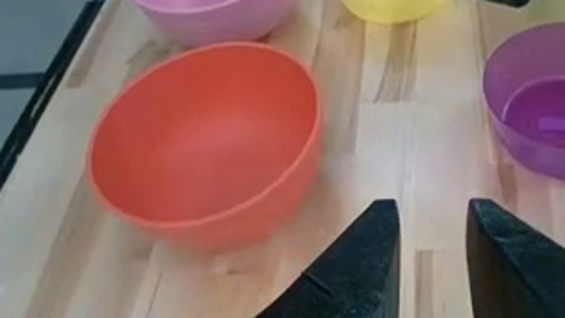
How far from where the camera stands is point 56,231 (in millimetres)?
461

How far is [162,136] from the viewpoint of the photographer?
1.455 ft

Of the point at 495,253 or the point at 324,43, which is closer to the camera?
the point at 495,253

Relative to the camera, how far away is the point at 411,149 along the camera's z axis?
1.383 ft

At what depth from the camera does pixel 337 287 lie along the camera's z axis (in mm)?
73

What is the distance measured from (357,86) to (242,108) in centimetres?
9.4

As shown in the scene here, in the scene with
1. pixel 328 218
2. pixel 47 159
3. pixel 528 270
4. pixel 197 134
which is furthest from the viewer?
pixel 47 159

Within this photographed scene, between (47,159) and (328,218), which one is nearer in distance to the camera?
(328,218)

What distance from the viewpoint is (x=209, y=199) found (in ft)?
1.414

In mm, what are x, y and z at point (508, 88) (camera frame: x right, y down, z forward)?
(162, -51, 416)

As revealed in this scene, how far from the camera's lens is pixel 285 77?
16.39 inches

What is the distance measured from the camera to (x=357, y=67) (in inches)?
19.29

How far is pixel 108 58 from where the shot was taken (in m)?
0.580

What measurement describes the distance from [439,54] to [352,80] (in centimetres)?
7.4

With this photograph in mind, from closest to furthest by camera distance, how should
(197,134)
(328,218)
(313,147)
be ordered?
(313,147) → (328,218) → (197,134)

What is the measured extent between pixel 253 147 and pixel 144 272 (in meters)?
0.110

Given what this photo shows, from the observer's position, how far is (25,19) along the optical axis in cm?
236.8

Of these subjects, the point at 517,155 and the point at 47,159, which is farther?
the point at 47,159

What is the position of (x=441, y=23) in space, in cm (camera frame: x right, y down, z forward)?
(13.5, -11.6, 49.8)

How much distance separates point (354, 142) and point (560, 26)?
16.9 centimetres

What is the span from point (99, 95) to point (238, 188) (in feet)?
0.616

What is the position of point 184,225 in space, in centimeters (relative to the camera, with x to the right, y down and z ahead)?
(-5.0, 3.6, 34.1)

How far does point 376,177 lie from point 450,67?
0.118 meters
